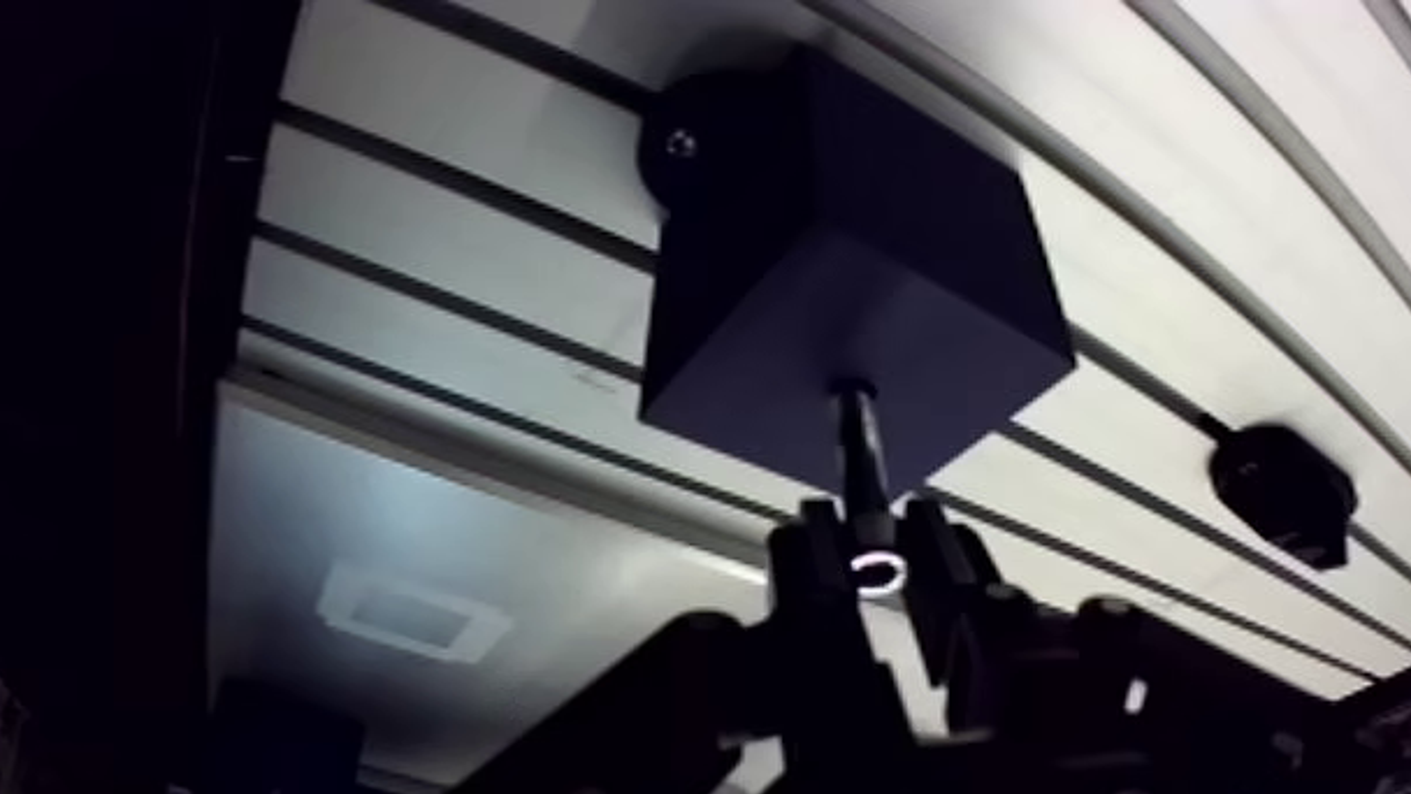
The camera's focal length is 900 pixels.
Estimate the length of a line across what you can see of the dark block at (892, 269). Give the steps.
Actual size: about 9.9 cm
Opposite edges: (658, 272), (1048, 268)
Size in pixels = sqrt((1048 - 658)^2 + (272 - 268)^2) = 390 px
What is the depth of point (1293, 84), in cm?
19.1
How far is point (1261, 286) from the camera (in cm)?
25.1
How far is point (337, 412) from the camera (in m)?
0.33
